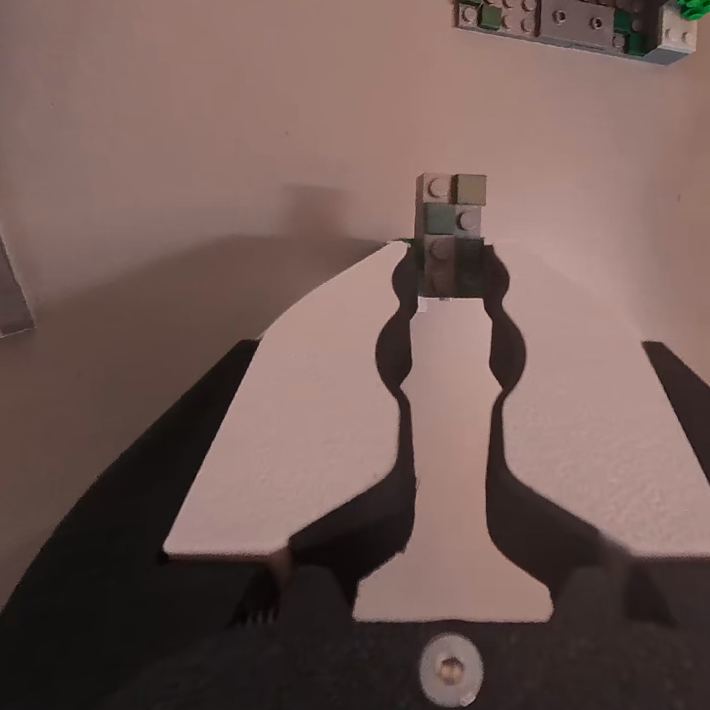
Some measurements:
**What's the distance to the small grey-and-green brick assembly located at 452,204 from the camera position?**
136mm

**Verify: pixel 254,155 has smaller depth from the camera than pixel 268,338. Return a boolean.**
false

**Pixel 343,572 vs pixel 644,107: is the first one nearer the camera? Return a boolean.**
true

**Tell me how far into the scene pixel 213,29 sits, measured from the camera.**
187mm

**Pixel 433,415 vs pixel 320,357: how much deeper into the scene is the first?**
121mm

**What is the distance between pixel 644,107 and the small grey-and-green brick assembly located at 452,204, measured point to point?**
136mm

